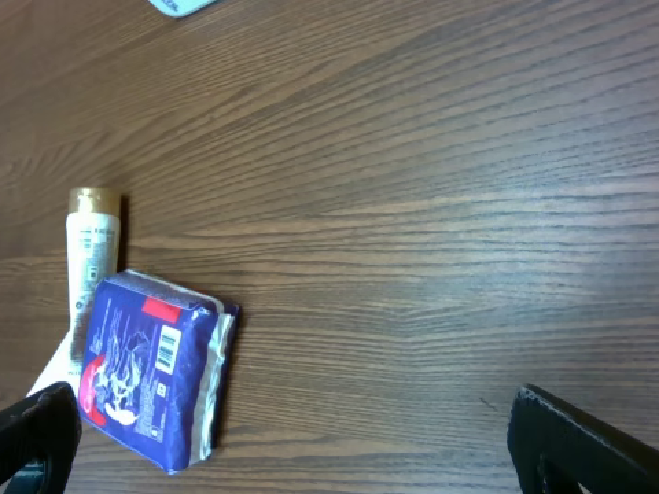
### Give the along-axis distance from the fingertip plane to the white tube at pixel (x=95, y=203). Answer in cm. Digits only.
31.7

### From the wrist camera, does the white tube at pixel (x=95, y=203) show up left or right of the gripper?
left

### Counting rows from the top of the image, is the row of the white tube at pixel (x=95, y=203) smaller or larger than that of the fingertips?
smaller

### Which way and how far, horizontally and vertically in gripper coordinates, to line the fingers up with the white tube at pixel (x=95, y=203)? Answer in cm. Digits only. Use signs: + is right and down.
-18.4, 6.5

